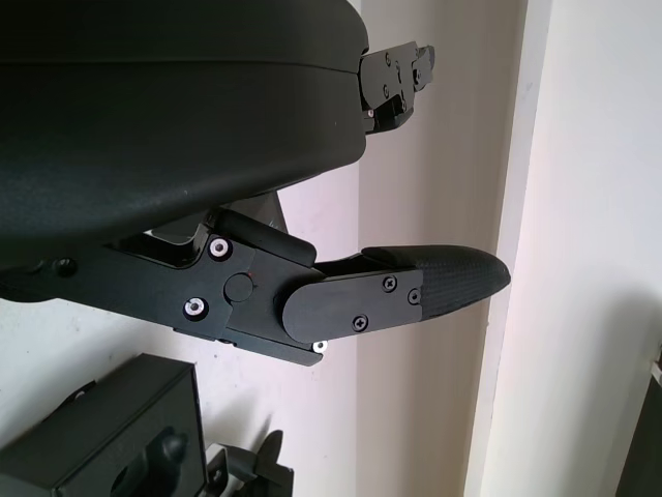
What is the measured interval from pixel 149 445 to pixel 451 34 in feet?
1.60

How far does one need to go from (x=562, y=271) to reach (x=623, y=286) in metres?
0.08

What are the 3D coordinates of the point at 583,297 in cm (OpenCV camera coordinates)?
(33.0, 7.0, 52.7)

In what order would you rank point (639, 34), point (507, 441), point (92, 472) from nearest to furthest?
point (92, 472)
point (639, 34)
point (507, 441)

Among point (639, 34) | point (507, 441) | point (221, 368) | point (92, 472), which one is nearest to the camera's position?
point (92, 472)

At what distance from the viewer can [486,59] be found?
0.46 m

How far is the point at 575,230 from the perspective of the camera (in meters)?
0.50

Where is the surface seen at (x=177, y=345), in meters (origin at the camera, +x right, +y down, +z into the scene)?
(-0.093, 0.061, 0.243)

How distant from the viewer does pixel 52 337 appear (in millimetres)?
166

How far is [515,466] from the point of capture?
0.62 metres

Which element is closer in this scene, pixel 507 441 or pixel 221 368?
pixel 221 368

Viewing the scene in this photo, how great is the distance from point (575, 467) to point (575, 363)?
182mm

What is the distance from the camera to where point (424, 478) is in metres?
0.66

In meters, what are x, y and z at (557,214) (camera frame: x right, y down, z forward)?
(0.280, -0.037, 0.501)

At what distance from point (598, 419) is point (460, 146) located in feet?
1.45

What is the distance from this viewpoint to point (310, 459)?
19.26 inches

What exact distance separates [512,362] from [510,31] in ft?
1.39

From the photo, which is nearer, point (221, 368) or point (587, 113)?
point (221, 368)

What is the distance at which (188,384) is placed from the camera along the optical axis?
7.94 inches

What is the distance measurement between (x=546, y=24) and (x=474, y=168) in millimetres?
165

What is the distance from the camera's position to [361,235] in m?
0.56

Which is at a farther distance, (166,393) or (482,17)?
(482,17)

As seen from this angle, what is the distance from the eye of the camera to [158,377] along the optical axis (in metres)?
0.20
